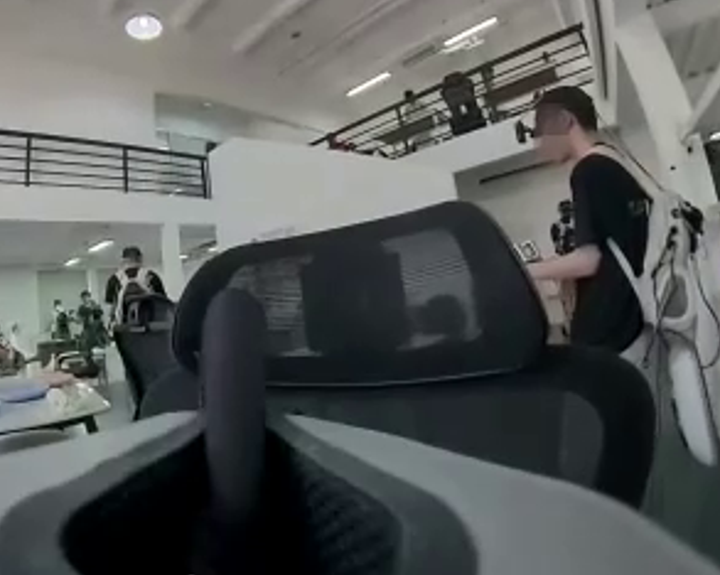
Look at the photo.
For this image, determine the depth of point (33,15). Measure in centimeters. 324.7
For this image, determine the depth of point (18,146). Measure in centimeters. 339.2
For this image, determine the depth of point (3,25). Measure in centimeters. 293.4
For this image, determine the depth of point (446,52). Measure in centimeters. 657.2
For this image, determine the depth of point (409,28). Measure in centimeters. 623.9
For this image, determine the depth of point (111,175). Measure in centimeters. 451.3
